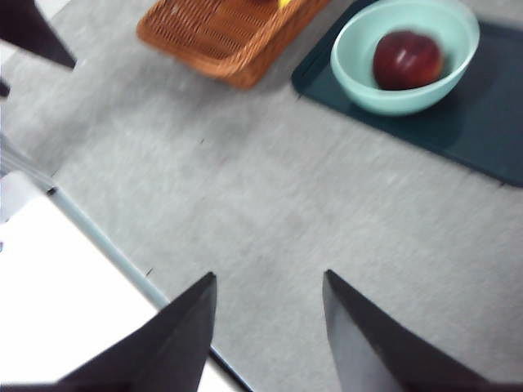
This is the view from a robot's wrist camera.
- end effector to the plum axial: 0.24 m
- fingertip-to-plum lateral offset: Right: 0.12 m
